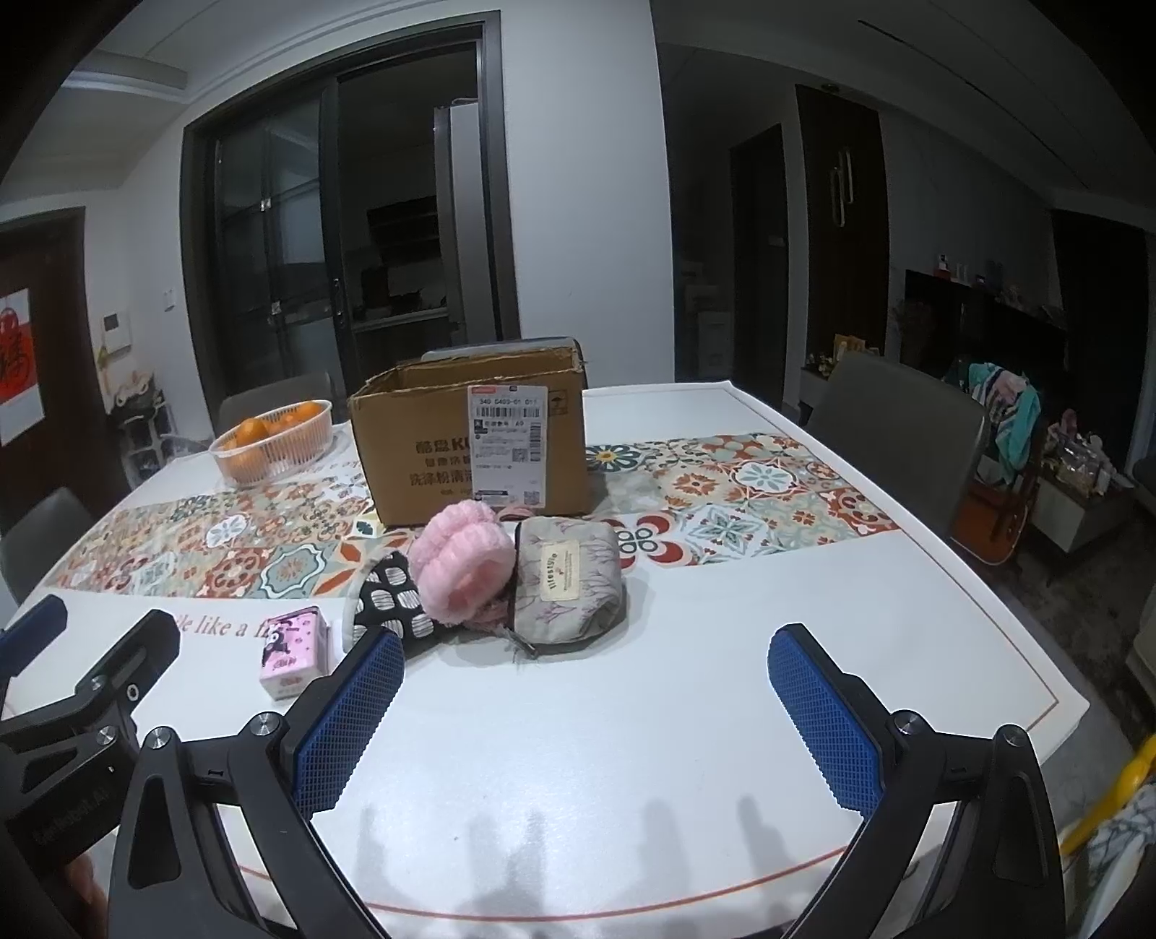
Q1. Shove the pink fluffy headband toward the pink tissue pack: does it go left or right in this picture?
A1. left

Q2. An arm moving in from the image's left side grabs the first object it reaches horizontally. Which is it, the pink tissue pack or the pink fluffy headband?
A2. the pink tissue pack

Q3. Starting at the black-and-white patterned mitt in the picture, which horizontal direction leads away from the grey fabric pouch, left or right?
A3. left

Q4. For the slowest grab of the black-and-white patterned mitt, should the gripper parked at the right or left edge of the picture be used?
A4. right

